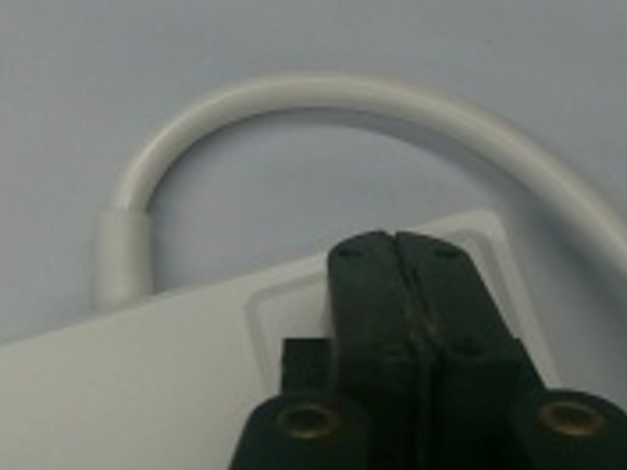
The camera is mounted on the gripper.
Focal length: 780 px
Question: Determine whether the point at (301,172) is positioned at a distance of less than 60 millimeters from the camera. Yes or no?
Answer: No

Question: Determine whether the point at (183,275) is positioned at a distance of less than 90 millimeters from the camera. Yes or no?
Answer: No

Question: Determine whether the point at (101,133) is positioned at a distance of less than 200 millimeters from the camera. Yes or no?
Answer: Yes

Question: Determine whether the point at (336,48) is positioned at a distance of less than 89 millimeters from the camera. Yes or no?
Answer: No

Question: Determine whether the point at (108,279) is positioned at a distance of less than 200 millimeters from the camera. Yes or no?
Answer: Yes

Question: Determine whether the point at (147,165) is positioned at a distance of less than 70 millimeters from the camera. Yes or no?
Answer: No

